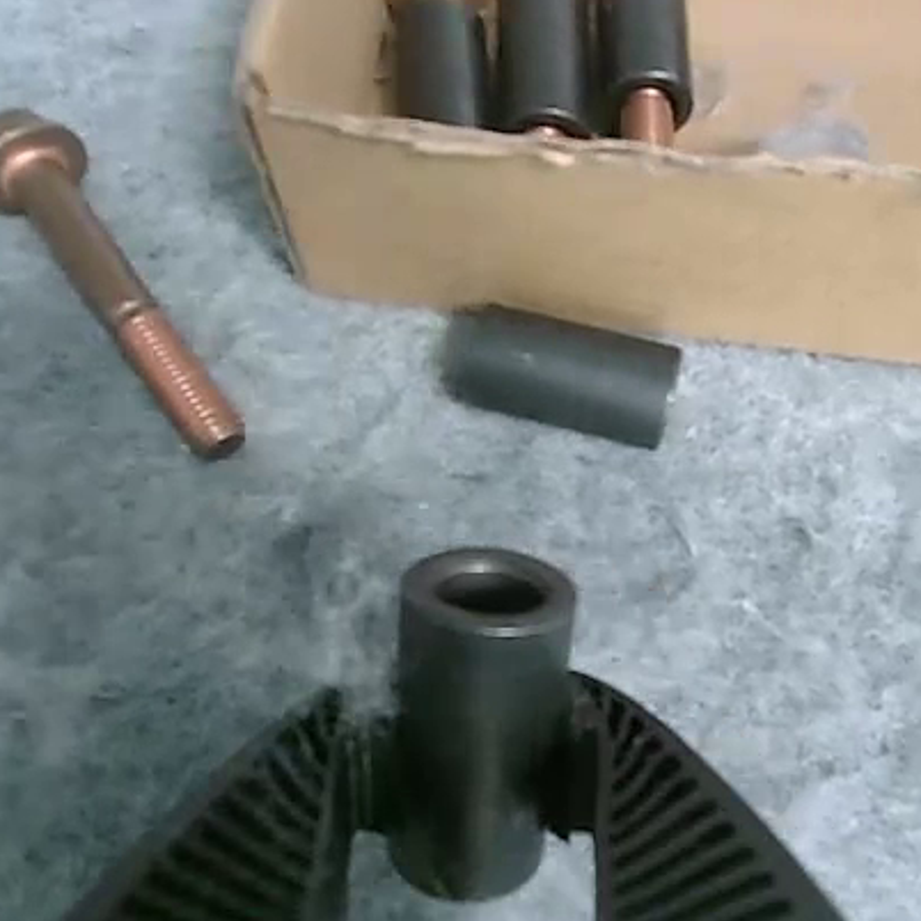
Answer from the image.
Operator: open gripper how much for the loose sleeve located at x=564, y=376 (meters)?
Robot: 0.017 meters
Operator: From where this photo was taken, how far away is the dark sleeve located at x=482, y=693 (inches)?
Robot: 4.1 inches
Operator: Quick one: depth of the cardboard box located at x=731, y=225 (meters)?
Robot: 0.153 meters
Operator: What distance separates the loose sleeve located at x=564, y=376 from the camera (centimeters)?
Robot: 16.6 centimeters
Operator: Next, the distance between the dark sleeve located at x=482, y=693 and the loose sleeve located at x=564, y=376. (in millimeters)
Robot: 74 millimeters
